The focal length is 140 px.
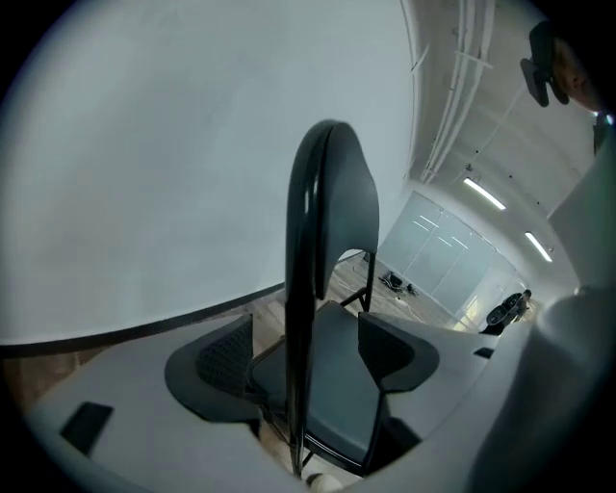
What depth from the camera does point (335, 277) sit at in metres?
1.608

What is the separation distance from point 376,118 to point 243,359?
1076 mm

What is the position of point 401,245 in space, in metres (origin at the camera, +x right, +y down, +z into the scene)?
(2.471, 0.018, 3.379)

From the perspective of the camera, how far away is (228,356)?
0.078m

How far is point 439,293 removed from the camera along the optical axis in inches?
113.82

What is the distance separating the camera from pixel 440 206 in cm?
282.2

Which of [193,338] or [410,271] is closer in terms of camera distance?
[193,338]

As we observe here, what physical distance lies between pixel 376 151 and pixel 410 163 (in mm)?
2186

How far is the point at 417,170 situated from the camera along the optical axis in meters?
2.982

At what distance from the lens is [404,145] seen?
124.7cm

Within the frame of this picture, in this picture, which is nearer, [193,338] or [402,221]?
[193,338]

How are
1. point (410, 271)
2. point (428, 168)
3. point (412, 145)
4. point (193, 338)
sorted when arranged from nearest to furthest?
point (193, 338) → point (412, 145) → point (428, 168) → point (410, 271)

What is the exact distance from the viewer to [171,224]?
29.0 cm

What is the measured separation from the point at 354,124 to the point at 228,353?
82.9 centimetres

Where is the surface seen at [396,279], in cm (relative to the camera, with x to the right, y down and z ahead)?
(164.7, 65.2, 239.2)

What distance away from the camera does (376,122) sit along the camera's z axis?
65.4cm

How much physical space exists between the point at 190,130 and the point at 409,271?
4.366m
